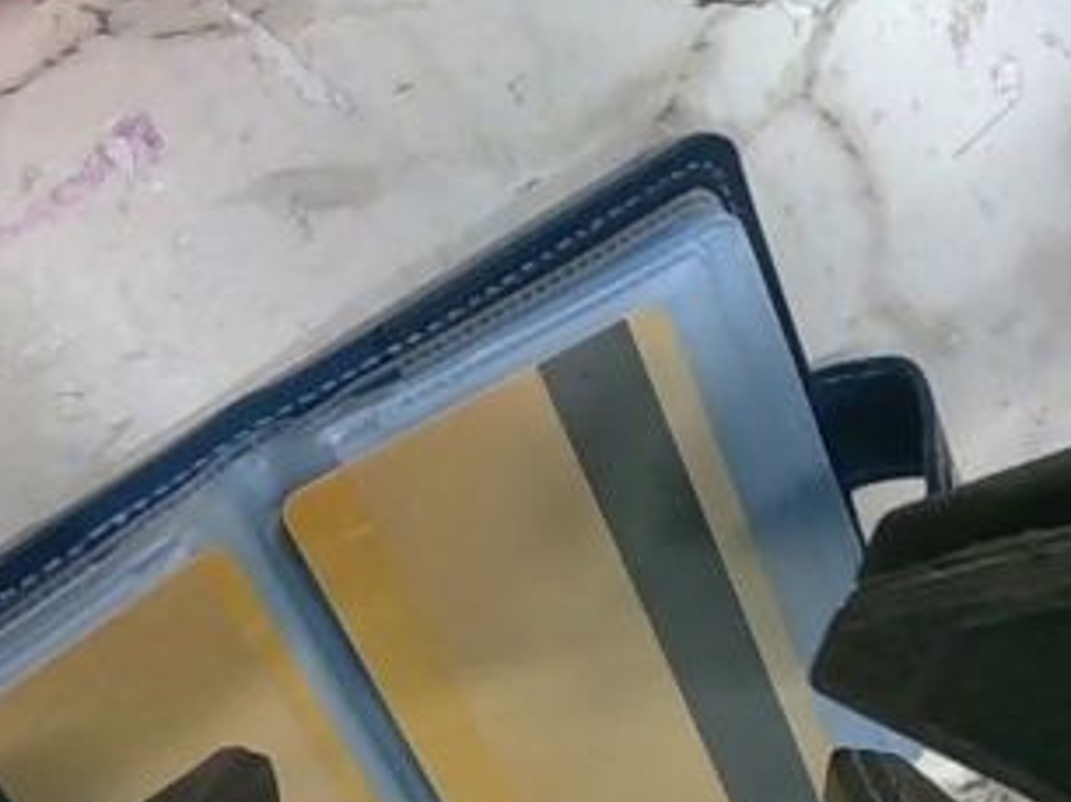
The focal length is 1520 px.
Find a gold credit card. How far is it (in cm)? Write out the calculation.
Position in the image: (526, 548)
Opposite edges: (411, 744), (758, 547)
Apparent size = √((758 − 411)² + (744 − 547)²) = 399 px
Actual size ≈ 5.4 cm
Distance = focal length × actual size / apparent size = 1520 × 5.4 / 399 = 20.6 cm
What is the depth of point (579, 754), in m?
0.21
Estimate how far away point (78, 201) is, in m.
0.17
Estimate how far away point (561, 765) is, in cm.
20.9
